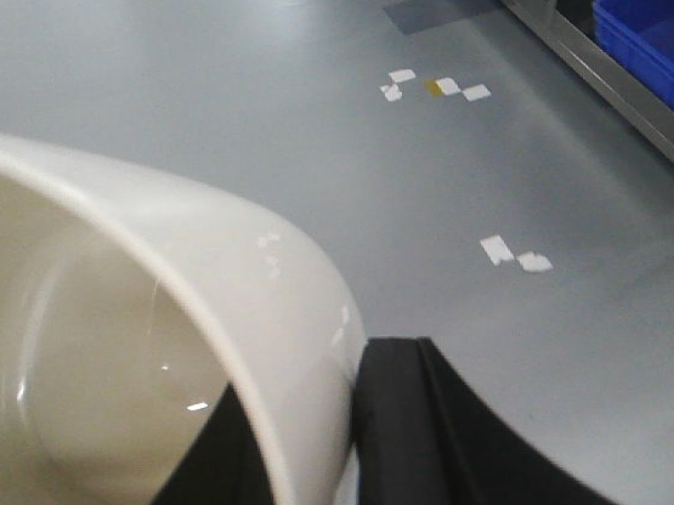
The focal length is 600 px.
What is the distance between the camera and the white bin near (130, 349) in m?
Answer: 0.19 metres
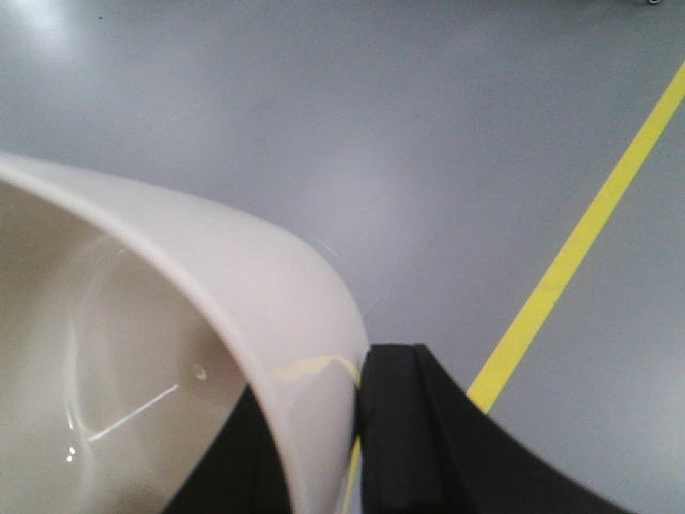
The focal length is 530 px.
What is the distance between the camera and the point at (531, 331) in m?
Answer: 1.22 metres
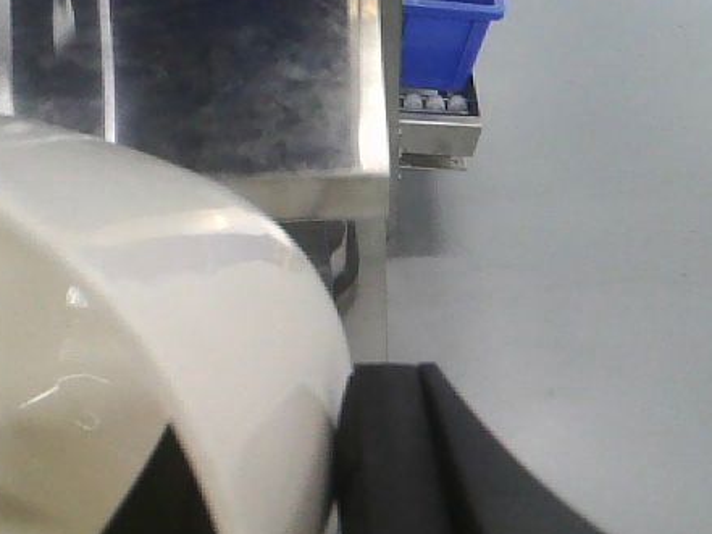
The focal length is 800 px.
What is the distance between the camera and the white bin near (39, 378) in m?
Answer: 0.17 metres
